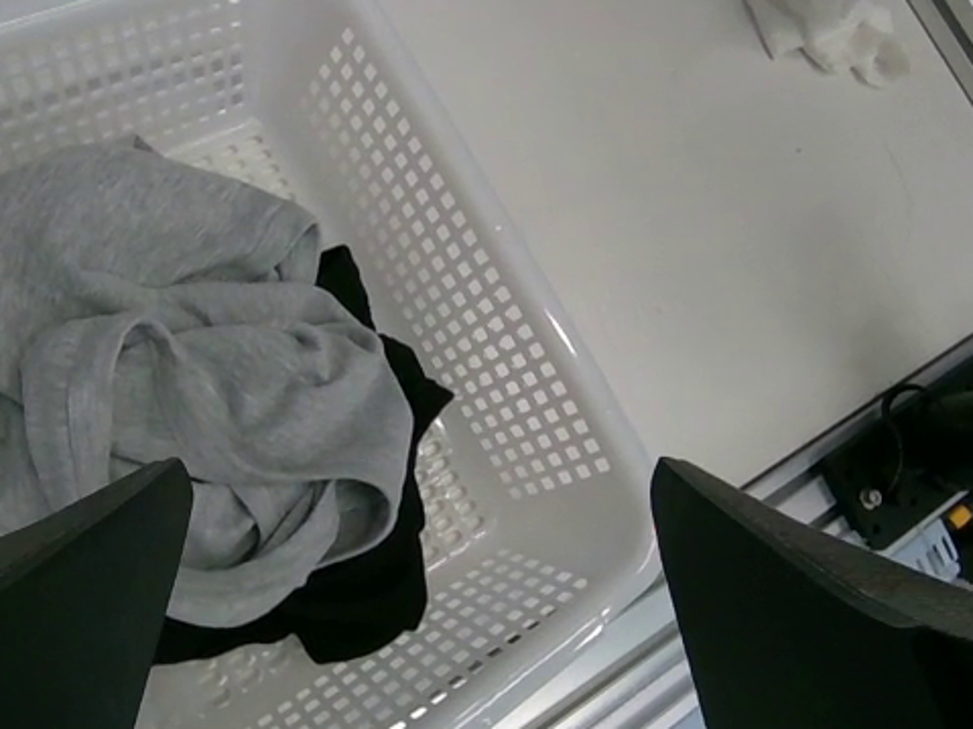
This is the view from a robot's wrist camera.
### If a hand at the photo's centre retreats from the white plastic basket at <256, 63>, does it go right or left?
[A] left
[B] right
[B]

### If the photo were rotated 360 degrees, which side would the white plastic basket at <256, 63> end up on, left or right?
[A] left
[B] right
[A]

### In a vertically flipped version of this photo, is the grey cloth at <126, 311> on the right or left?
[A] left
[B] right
[A]

